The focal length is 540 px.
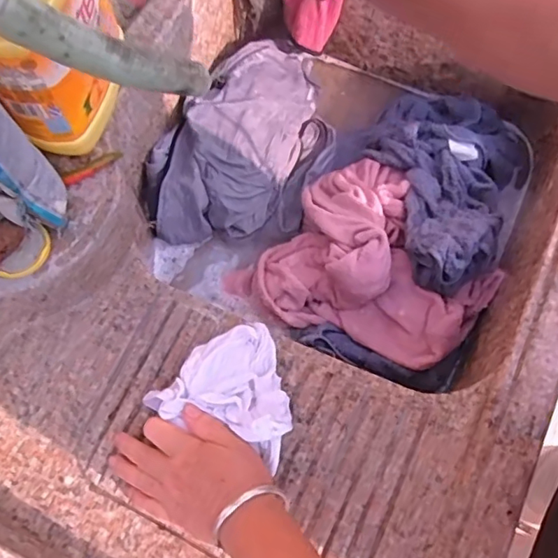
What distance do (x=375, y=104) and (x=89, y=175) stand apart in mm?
433

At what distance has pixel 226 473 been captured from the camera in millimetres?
439

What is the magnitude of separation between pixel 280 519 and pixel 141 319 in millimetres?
258

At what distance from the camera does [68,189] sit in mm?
513

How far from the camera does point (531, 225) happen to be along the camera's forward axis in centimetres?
60.3

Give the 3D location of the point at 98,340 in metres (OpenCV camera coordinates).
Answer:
(-0.185, 0.063, 0.553)

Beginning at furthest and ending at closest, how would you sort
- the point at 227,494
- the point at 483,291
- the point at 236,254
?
the point at 236,254
the point at 483,291
the point at 227,494

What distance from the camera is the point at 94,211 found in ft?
1.68

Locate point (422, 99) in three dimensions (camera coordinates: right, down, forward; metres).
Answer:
(0.197, -0.245, 0.737)

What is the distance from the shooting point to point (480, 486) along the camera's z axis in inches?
17.27

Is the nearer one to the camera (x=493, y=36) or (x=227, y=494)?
(x=493, y=36)

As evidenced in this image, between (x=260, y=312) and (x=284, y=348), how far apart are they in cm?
12.6

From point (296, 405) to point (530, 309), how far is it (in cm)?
23.3

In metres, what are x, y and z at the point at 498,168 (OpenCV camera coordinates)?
(0.276, -0.139, 0.679)

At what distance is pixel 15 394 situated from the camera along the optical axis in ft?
1.75

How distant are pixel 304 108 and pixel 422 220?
0.739 ft

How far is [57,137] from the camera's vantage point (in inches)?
18.88

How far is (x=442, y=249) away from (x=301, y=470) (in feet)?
0.85

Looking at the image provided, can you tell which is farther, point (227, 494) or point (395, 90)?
point (395, 90)

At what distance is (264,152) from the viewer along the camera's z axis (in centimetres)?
66.6

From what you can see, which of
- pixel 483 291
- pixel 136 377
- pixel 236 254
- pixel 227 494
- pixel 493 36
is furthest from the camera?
pixel 236 254

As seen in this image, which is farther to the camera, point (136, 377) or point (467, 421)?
point (136, 377)

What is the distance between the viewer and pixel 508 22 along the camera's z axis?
28.0 centimetres
